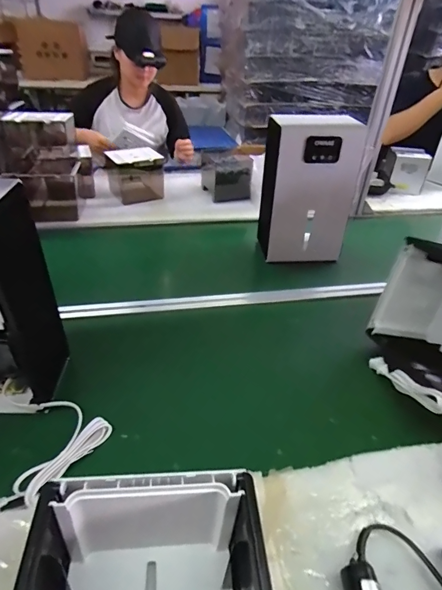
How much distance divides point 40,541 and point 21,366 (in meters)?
0.339

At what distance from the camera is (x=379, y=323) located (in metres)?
0.776

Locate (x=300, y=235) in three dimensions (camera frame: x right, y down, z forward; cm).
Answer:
(21.3, -15.8, 103.1)

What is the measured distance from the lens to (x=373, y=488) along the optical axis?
51.8 cm

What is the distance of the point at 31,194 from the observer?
3.797 ft

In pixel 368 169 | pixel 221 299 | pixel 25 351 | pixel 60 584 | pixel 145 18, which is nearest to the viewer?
pixel 60 584

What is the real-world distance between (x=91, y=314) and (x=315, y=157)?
2.032ft

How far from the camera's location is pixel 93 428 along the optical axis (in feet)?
1.904

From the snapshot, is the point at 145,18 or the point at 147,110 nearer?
the point at 145,18

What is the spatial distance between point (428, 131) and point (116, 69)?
1.306 m

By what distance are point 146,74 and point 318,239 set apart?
3.147 ft

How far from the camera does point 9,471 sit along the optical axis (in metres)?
0.547

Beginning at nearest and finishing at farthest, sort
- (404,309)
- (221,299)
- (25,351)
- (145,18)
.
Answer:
(25,351), (404,309), (221,299), (145,18)

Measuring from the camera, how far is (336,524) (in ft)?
1.619

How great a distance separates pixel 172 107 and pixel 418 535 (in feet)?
5.467

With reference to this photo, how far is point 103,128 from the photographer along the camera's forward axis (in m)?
1.586

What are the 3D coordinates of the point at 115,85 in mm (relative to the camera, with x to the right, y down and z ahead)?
(-412, -814, 1502)

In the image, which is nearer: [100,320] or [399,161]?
[100,320]

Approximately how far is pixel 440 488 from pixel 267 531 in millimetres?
245

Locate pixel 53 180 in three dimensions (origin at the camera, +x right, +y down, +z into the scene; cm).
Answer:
(-45.4, -31.0, 104.7)

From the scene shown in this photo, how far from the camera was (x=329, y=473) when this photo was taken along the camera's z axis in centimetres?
53.8

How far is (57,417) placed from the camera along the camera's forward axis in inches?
24.10

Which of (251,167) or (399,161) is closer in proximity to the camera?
(251,167)
